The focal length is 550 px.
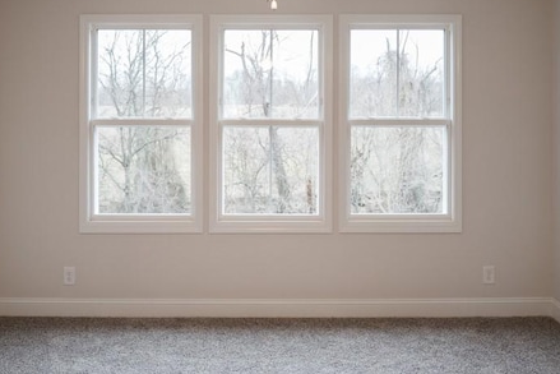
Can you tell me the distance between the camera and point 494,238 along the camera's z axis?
13.8ft

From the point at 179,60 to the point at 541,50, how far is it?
2741mm

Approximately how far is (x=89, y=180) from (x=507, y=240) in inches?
126

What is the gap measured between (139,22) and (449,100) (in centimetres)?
242

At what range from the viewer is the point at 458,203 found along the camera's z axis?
164 inches

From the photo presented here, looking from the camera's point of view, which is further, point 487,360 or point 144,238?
point 144,238

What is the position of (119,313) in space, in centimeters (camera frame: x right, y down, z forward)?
(-123, 97, 420)

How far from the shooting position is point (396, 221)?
4202mm

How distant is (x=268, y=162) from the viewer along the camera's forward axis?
13.9 feet

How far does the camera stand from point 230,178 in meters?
4.24

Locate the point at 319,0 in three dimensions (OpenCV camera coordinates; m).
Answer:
(0.30, -1.40, 4.14)

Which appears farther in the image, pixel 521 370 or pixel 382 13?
pixel 382 13

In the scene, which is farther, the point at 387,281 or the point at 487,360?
the point at 387,281

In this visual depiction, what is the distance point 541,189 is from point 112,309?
3394mm

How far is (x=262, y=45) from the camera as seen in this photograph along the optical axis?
4.22 m

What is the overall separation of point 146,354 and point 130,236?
40.2 inches

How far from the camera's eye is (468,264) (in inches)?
166

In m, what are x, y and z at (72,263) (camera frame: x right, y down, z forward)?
(-1.59, 0.58, 4.18)

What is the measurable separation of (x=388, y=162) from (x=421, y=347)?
1404 millimetres

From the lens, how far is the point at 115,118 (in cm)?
420

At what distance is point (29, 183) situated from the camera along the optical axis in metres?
4.14
